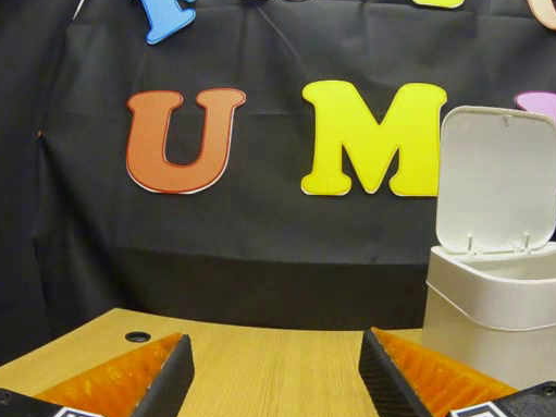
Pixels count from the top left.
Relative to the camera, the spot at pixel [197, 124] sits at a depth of 77 centimetres.
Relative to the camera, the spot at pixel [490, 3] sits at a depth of 68 centimetres.
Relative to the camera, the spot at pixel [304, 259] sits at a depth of 73 centimetres.
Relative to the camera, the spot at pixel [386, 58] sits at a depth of 74 centimetres.
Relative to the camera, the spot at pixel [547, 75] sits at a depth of 65 centimetres.
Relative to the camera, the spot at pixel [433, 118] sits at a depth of 72 centimetres.
